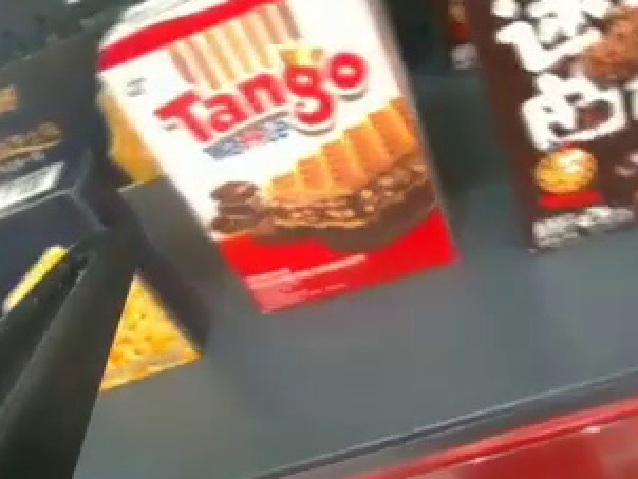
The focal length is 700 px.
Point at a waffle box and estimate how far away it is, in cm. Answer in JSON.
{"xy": [254, 79], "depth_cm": 24.6}
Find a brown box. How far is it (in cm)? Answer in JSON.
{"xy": [611, 11], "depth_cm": 22.5}
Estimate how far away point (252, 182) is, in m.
0.278
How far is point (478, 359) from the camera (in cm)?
27.1
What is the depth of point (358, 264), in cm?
30.9
